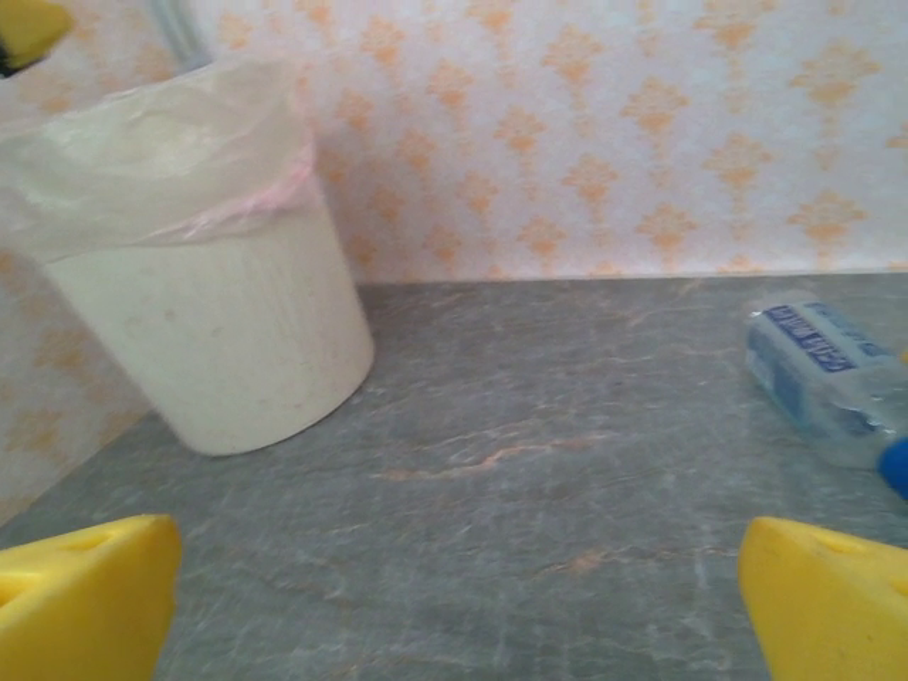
Question: How far from the tips of my gripper is the bin located at (165,202)?
Answer: roughly 14.8 inches

Question: What lateral offset do the fingertips have to make up to be aligned with the blue cap located at (887,464)?
Answer: right: 8.6 inches

Question: What forward advance puts the fingertips level with the blue cap located at (887,464)?
Answer: roughly 6.1 inches

